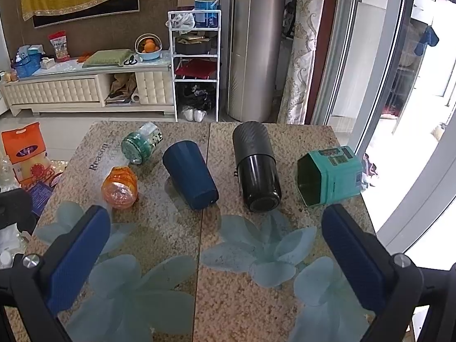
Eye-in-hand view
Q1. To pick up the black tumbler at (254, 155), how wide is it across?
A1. 0.069 meters

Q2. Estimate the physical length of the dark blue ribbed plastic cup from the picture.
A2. 0.125 meters

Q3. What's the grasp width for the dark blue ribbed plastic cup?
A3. 0.065 meters

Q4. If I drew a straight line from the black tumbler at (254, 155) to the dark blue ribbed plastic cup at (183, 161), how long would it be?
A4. 0.123 meters

